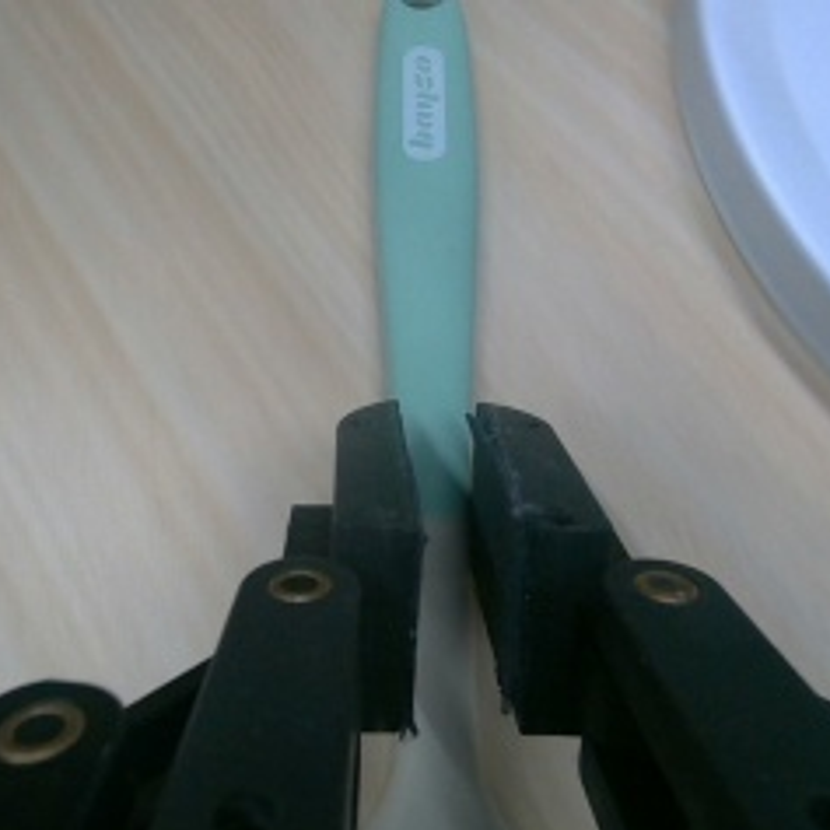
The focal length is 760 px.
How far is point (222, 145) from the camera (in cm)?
13.8
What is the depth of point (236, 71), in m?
0.14
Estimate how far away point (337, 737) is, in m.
0.05
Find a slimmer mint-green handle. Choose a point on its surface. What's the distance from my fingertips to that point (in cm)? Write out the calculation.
Where the fingertips would meet: at (430, 464), depth ≈ 11.2 cm
Slimmer mint-green handle: at (425, 92), depth ≈ 13.3 cm
Forward = object depth − fingertip depth = 13.3 − 11.2 = 2.1 cm
Right of the fingertips ≈ 0.1 cm
Down from the fingertips ≈ -6.4 cm
Distance = √(forward² + right² + down²) = √(2.1² + 0.1² + (-6.4)²) = 6.7 cm
